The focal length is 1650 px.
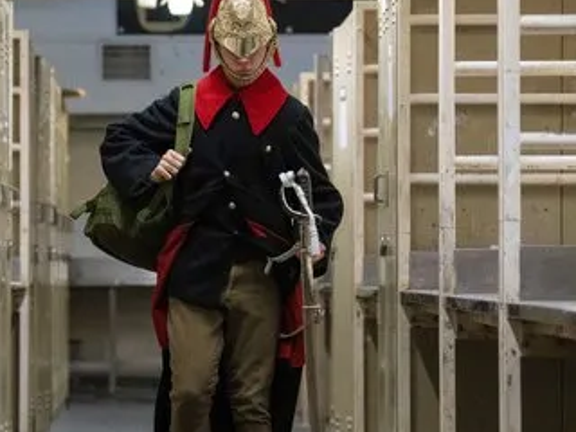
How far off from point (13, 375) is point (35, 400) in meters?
0.60

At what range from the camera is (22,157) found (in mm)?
8579

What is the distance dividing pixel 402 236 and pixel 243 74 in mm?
968

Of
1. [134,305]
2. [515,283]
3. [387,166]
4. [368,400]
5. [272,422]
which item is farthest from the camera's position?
[134,305]

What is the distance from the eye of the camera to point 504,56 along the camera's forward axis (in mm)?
4265

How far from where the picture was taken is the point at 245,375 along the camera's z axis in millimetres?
5049

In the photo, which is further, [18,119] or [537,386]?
[18,119]

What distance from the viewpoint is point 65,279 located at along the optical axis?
1182 centimetres

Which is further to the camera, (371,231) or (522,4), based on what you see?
(371,231)

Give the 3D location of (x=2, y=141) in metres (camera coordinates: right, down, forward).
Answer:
(-1.25, -0.33, 7.21)

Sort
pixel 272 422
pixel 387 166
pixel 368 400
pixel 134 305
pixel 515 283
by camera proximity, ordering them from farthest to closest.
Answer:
1. pixel 134 305
2. pixel 368 400
3. pixel 387 166
4. pixel 272 422
5. pixel 515 283

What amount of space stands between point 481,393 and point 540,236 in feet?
2.12

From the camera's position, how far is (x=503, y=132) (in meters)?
4.27

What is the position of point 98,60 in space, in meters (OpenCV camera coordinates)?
(-1.66, -1.36, 14.37)

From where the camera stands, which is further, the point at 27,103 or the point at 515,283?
the point at 27,103

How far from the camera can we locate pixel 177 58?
14.4 meters

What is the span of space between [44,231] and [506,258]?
5.71 m

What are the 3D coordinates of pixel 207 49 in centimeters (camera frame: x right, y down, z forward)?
(-25, -53, 523)

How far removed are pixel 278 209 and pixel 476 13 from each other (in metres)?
1.29

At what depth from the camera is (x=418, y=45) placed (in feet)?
19.4

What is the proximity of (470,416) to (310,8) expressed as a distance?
9.13 metres

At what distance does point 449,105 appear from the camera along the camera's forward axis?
494 centimetres

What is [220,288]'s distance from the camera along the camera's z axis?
5.01 meters
